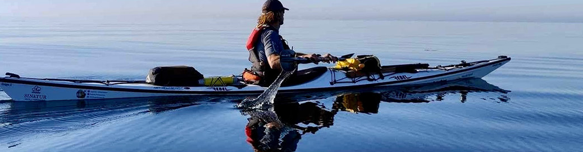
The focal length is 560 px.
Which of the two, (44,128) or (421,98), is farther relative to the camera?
(421,98)

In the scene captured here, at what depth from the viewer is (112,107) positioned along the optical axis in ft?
34.1

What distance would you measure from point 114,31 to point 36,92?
4512 centimetres

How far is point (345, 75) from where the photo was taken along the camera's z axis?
13.1 meters

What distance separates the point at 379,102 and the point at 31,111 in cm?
662

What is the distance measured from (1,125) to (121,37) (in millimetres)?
34364

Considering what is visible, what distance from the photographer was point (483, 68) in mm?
15744

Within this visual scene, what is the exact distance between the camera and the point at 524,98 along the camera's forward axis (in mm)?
12592

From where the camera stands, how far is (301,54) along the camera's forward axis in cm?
1258

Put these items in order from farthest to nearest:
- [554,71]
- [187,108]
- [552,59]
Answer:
1. [552,59]
2. [554,71]
3. [187,108]

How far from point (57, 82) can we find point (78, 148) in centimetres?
420

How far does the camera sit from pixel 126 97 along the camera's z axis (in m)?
11.0

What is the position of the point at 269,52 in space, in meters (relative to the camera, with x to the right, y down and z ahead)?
(-0.44, -0.46, 11.01)

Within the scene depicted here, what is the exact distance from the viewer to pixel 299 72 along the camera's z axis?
12593 mm

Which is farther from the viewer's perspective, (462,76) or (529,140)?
(462,76)

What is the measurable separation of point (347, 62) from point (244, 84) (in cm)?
290

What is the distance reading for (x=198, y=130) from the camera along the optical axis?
8.39m

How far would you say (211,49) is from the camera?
96.0ft

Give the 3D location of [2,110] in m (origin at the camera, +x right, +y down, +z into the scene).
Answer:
(-5.13, 0.61, 9.94)

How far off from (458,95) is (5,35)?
139 ft

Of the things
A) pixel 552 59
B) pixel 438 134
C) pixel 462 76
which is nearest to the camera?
pixel 438 134

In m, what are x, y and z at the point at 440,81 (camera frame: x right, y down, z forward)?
(3.90, 0.14, 14.61)

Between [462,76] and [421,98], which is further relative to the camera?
[462,76]
